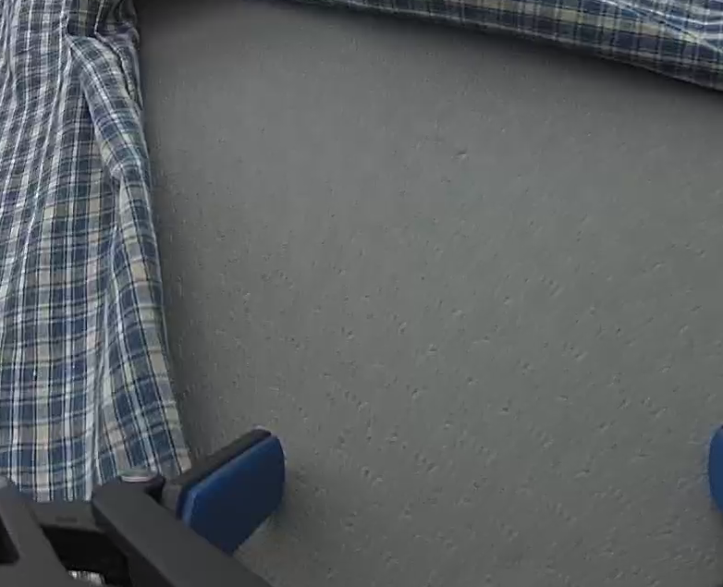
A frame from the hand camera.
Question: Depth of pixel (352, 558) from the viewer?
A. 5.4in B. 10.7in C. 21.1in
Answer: A.

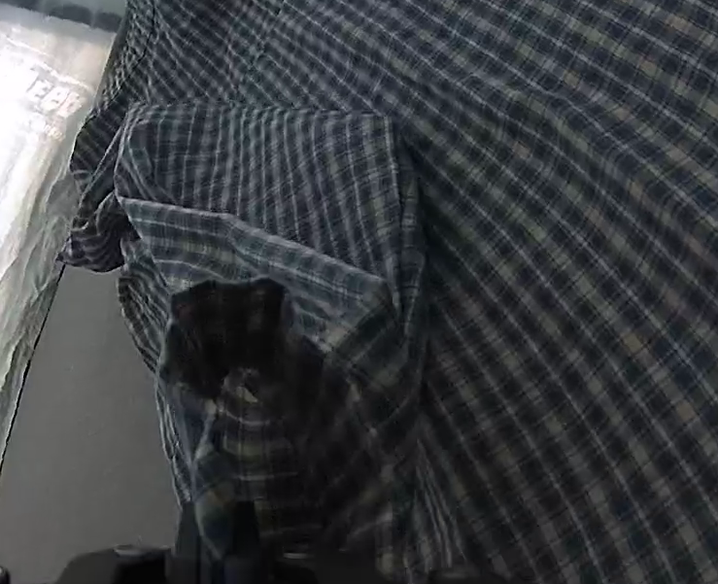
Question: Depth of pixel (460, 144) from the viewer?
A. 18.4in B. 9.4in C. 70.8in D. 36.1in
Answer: B.

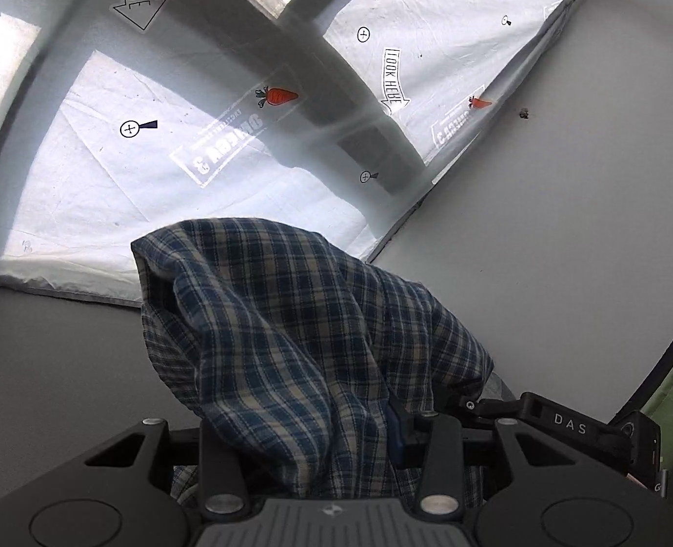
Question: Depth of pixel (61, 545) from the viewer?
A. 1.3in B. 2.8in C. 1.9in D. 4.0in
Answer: A.

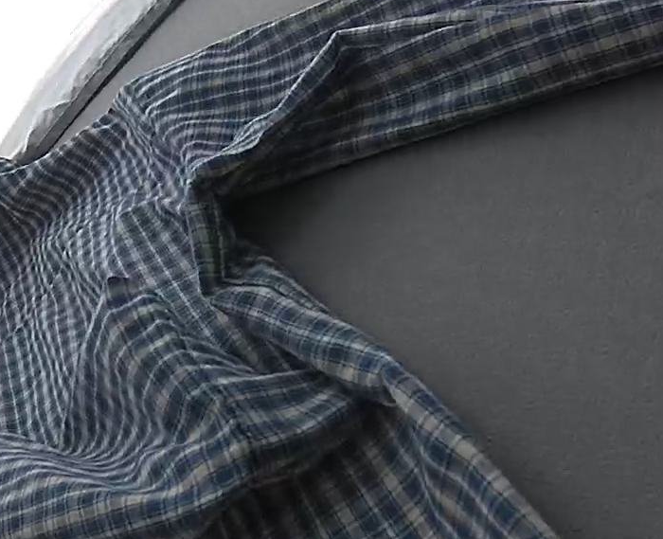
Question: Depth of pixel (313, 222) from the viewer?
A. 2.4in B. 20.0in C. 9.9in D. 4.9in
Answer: C.

